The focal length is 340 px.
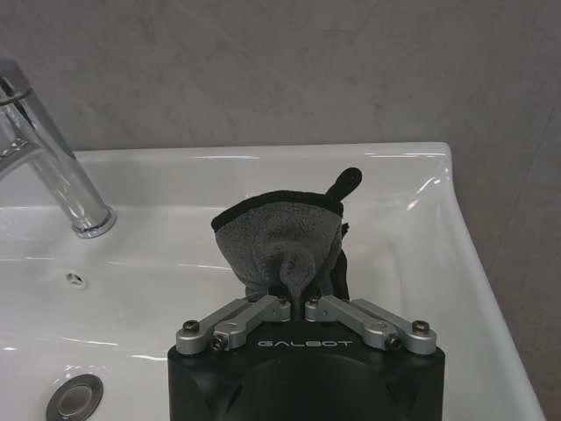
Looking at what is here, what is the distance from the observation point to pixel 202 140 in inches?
15.81

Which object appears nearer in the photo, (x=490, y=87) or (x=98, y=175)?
(x=490, y=87)

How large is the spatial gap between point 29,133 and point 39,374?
0.288 m

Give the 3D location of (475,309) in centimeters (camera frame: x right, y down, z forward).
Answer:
(14.2, 6.8, 24.1)

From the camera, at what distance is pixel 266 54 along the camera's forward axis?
0.330 metres

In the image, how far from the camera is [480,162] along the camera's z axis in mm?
365

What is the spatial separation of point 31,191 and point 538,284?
0.695 m

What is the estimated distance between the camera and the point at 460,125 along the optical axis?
0.344 meters

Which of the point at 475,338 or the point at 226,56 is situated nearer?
the point at 475,338

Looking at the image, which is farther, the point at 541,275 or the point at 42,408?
the point at 541,275

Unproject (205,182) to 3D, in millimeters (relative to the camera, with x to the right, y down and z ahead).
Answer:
(-83, -36, 405)

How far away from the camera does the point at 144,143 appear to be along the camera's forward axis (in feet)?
1.367

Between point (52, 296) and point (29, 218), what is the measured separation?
0.120 meters

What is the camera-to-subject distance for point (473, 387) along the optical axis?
211mm

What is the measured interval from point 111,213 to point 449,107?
0.398 metres

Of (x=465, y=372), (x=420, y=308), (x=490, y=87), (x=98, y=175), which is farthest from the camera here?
(x=98, y=175)

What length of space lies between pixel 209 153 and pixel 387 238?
216 millimetres

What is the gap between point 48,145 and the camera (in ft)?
1.107

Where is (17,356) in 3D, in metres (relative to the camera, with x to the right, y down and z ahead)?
(-0.320, 0.178, 0.421)

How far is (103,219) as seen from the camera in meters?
0.412

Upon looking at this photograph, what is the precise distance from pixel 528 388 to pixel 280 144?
0.977 ft

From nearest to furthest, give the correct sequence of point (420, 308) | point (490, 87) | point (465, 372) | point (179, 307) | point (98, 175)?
point (465, 372) < point (420, 308) < point (490, 87) < point (179, 307) < point (98, 175)

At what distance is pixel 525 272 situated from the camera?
449mm
